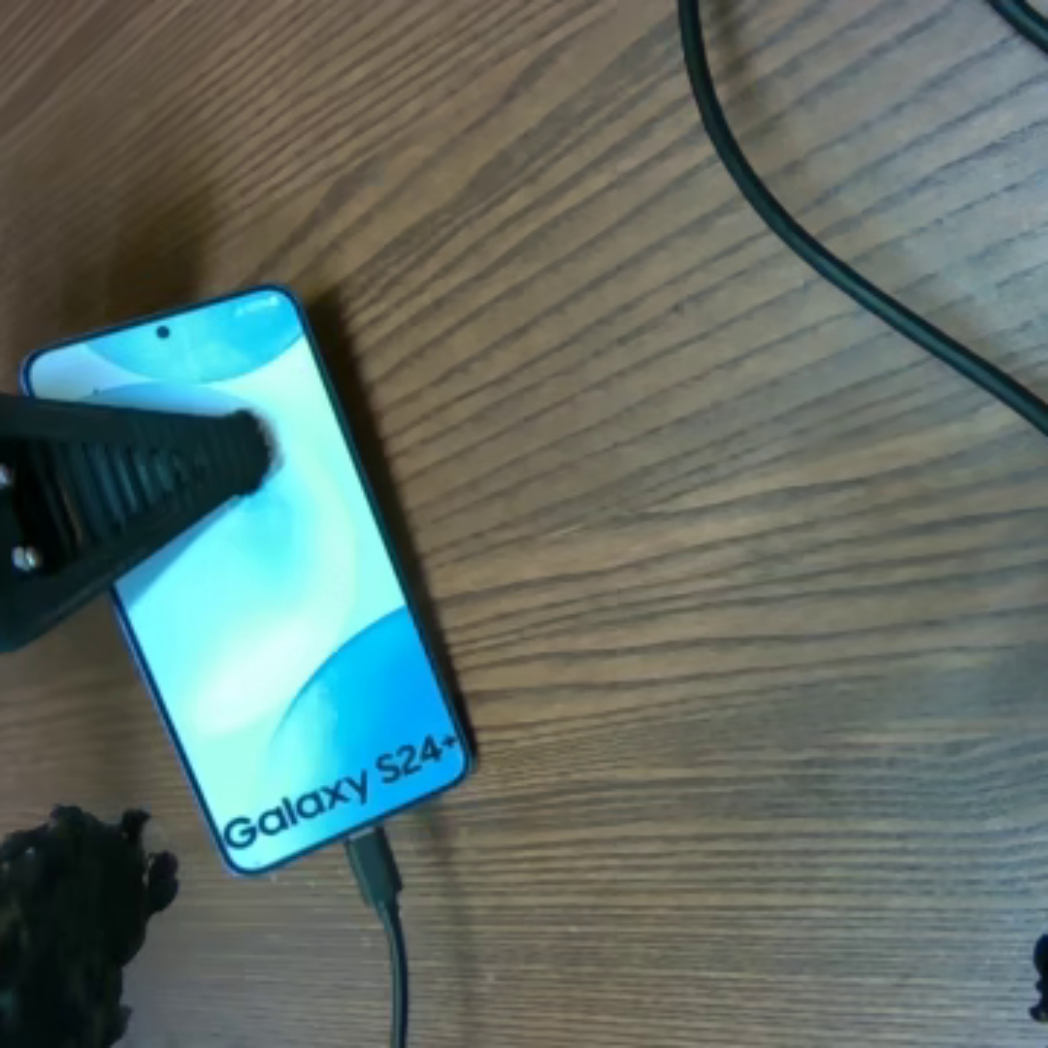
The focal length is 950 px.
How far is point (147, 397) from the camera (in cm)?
26.4
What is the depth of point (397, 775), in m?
0.283
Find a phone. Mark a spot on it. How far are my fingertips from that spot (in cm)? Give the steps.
Where the fingertips would meet: at (606, 866), depth ≈ 9.5 cm
Phone: at (278, 630), depth ≈ 27.4 cm
Forward = object depth − fingertip depth = 27.4 − 9.5 = 17.9 cm
Right of the fingertips ≈ -9.6 cm
Down from the fingertips ≈ -0.3 cm
Straight-line distance = √(forward² + right² + down²) = √(17.9² + (-9.6)² + (-0.3)²) = 20.3 cm
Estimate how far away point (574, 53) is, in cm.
23.6
